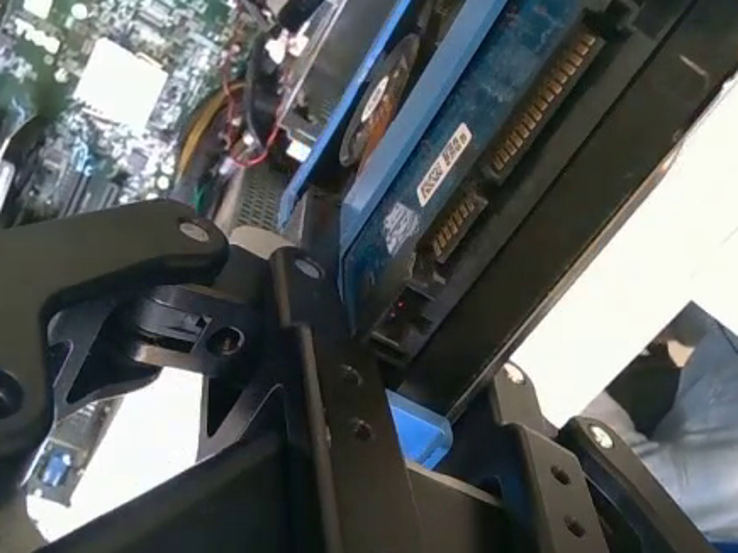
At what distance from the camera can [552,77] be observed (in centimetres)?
9.9

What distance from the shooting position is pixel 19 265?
0.270 ft

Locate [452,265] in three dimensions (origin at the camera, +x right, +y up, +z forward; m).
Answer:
(0.014, 0.002, 0.111)

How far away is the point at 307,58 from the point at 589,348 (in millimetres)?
394

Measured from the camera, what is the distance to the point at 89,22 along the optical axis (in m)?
0.399

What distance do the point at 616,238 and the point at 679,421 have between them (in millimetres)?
585

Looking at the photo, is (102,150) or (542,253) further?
(102,150)

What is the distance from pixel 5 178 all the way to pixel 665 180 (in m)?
0.450

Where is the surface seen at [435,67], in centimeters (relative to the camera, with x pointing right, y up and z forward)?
(1.3, 4.1, 13.3)

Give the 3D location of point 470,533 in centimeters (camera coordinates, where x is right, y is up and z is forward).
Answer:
(1.3, -3.3, 8.7)

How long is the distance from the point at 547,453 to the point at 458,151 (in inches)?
1.98

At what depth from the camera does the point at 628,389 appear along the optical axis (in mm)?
1016

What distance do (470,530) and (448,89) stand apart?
0.252 ft

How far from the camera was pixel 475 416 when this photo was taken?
11.7 cm

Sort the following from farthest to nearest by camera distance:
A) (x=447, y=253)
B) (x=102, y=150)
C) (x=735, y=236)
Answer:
1. (x=735, y=236)
2. (x=102, y=150)
3. (x=447, y=253)

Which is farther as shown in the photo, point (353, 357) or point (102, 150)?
point (102, 150)

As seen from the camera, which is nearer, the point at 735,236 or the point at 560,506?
the point at 560,506

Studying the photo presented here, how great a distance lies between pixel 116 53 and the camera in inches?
15.97

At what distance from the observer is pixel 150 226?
102 millimetres

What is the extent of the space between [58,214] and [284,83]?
0.217 m

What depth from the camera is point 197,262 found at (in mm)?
101

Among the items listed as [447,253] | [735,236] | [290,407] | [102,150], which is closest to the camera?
[290,407]

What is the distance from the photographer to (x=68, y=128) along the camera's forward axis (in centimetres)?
43.0
